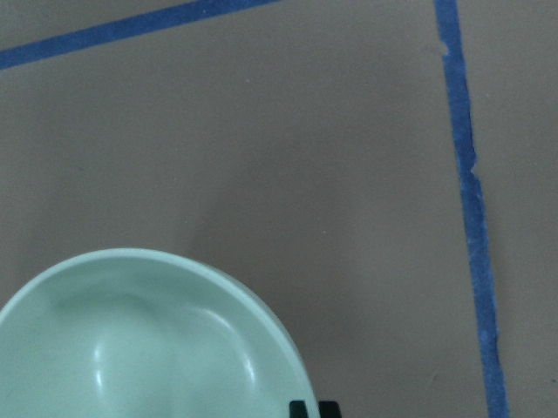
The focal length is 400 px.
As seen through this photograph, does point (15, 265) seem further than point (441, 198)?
Yes

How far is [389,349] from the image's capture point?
20.7cm

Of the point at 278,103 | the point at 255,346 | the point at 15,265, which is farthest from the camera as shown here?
the point at 15,265

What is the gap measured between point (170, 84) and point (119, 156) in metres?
0.048

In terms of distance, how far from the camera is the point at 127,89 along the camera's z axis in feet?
0.702

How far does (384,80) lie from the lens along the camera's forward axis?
0.637 ft

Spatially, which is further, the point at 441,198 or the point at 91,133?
the point at 91,133

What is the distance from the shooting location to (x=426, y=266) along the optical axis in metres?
0.200

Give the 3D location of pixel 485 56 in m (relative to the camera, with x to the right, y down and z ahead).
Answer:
(0.095, -0.070, 0.187)

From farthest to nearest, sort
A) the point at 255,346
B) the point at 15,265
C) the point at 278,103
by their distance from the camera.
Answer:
the point at 15,265 → the point at 278,103 → the point at 255,346

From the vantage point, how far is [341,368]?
21.2cm

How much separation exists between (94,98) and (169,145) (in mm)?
49

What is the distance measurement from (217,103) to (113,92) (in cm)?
5.8

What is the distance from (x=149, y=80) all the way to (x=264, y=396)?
0.167 meters

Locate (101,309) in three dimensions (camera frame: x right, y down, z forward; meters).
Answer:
(-0.082, 0.047, 0.185)

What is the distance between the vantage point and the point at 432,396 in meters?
0.206

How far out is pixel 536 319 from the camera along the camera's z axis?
19.5cm

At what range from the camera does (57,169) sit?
225 mm

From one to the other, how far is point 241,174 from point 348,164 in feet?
0.179

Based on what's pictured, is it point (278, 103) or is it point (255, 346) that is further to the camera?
point (278, 103)

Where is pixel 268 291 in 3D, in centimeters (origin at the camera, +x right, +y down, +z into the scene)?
(-0.6, 4.4, 21.3)

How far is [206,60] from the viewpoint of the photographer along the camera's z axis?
0.206m

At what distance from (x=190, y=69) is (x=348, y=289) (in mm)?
140
